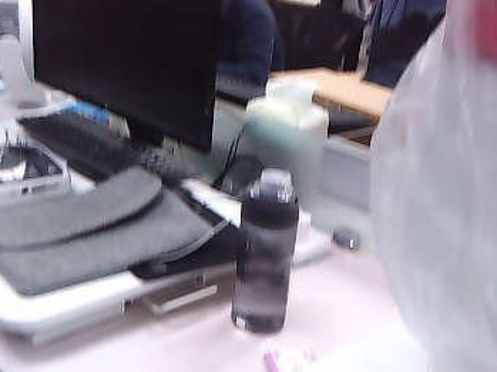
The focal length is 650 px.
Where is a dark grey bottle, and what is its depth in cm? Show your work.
Pixel: (265, 252)
Edges: (257, 332), (274, 169)
Size in the image = √((274 − 257)² + (332 − 169)²) = 164 px
Physical size ≈ 20.7 cm
Depth = focal length × physical size ÷ size in the image = 650 × 20.7 ÷ 164 = 82.0 cm
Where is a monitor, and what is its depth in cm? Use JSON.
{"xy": [131, 22], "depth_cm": 106.2}
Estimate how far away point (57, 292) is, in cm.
77.2
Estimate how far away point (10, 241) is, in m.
0.847
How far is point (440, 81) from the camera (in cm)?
30.2
